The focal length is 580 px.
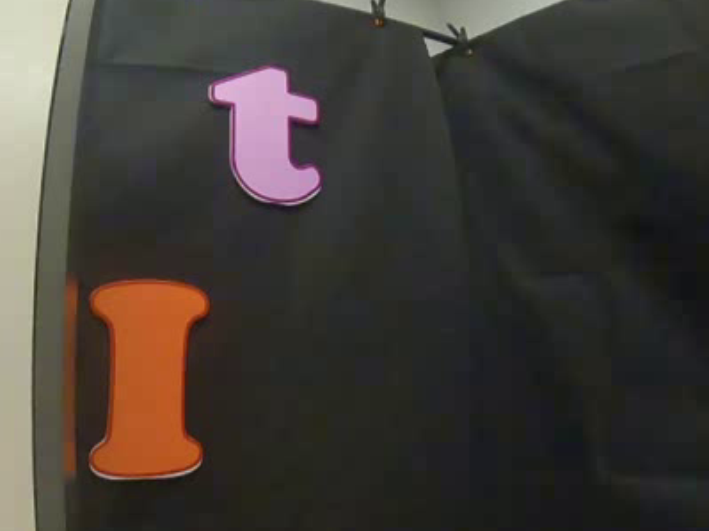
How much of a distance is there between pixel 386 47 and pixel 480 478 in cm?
97.7

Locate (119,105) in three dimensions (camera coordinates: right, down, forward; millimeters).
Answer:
(-358, -314, 851)

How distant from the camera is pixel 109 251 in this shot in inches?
30.37

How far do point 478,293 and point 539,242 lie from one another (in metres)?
0.159

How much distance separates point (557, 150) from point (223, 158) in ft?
1.953

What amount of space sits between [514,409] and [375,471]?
27.5cm

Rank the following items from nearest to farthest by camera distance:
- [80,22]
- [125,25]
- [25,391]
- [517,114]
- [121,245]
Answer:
1. [25,391]
2. [80,22]
3. [121,245]
4. [125,25]
5. [517,114]

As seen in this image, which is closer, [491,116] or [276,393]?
[276,393]

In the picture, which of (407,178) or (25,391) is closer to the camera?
(25,391)

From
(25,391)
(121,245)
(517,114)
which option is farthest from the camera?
(517,114)

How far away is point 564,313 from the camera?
930mm

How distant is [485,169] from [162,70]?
0.620 meters

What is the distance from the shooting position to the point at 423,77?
1.162 meters

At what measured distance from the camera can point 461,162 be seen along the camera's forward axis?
3.689 feet

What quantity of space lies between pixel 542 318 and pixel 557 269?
0.100m

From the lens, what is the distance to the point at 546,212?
0.991 m

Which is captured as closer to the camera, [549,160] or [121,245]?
[121,245]

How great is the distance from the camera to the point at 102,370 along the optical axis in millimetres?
680

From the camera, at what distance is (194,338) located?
0.794 metres

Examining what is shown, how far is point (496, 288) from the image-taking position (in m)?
1.021

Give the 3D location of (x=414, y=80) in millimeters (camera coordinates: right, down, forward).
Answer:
(148, -441, 1147)

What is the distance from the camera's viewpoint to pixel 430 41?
1.244 metres

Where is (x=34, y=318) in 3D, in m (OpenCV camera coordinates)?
(-0.172, 0.028, 0.272)
